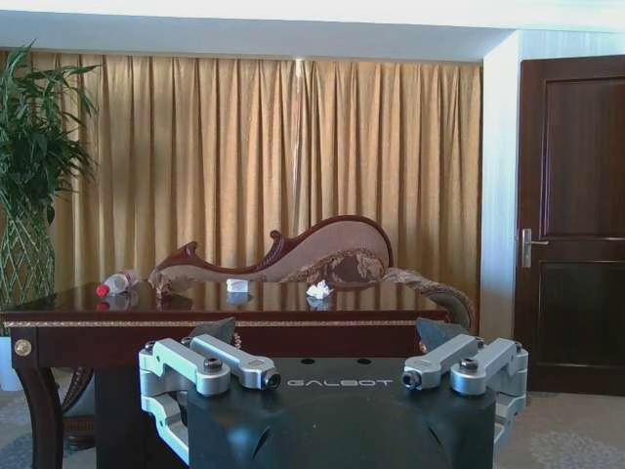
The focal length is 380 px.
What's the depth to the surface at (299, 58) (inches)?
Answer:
121.3 in
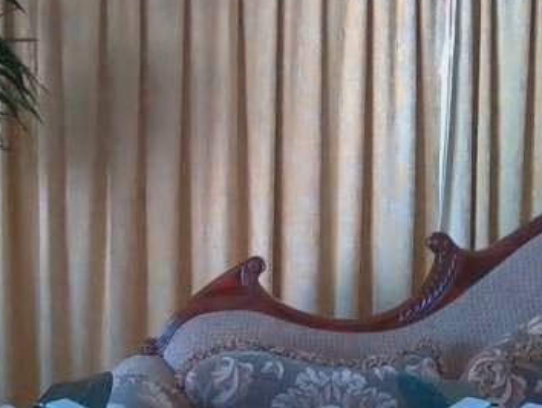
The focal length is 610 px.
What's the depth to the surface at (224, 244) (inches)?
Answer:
93.2 in
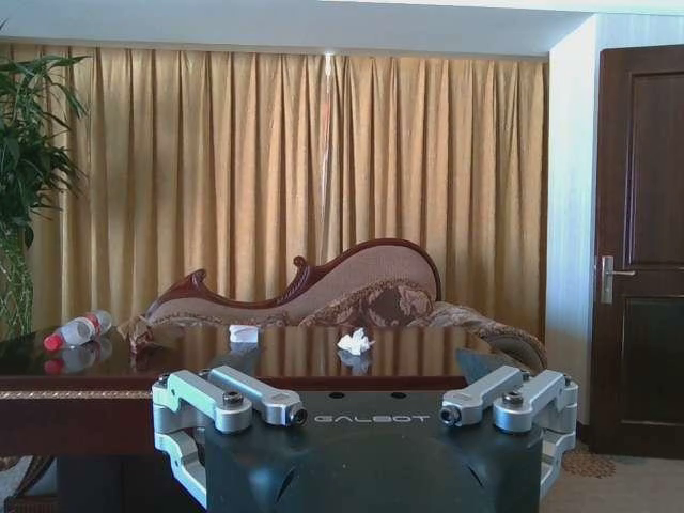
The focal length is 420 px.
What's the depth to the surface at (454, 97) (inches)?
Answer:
117.3 in
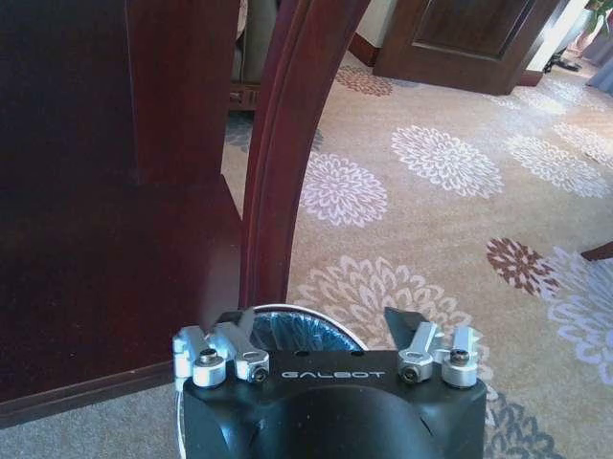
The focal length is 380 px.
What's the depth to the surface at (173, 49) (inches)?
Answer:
25.3 in
